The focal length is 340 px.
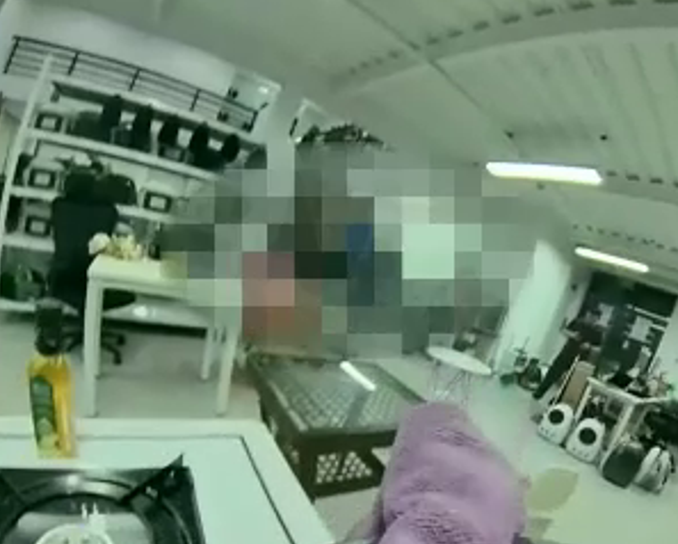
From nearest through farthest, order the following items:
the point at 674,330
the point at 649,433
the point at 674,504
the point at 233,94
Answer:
the point at 674,504 → the point at 649,433 → the point at 674,330 → the point at 233,94

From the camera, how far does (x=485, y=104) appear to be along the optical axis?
303.2 centimetres

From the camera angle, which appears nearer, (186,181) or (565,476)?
(565,476)

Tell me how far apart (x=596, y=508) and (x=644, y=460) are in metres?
0.978

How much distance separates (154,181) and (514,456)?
12.213ft

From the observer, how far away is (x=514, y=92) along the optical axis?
2631mm

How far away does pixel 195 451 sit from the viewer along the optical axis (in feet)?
1.615

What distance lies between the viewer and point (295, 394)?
3.614ft

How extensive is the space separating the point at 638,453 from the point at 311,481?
2899mm

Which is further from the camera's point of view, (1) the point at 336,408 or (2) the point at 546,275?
(2) the point at 546,275

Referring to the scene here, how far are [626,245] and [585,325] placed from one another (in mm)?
1579

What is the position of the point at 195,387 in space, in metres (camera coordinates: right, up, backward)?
(-1.027, -0.737, -2.359)

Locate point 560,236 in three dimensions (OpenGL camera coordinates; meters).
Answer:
(3.146, 0.683, -4.450)

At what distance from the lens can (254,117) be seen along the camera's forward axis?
9276mm

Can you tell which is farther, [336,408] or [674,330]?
[674,330]

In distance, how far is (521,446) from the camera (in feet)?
7.975

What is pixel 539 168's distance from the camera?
9.265 feet

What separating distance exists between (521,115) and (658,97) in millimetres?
1313

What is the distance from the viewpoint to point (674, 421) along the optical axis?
8.464ft

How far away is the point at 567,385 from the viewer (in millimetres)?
2962

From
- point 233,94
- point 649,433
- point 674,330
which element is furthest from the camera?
point 233,94

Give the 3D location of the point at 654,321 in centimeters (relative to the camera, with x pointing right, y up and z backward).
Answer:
(432.4, -43.2, -349.6)

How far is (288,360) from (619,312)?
16.101 feet
